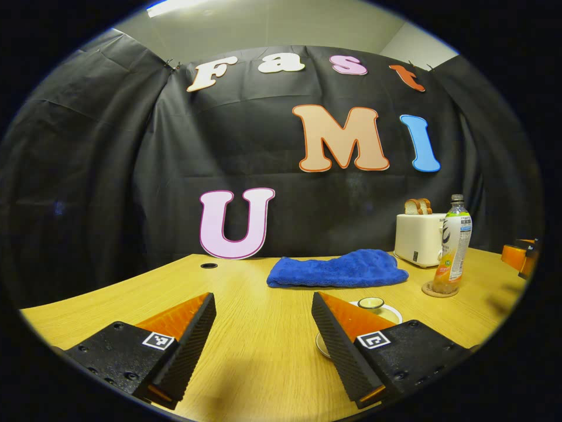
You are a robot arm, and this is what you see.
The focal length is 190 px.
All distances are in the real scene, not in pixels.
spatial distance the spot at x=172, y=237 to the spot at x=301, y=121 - 74.8 centimeters.
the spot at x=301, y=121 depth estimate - 66.6 centimeters.
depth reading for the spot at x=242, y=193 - 68.9 centimeters.
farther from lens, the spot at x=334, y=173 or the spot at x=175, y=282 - The spot at x=334, y=173.
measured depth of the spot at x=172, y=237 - 66.7 centimeters.
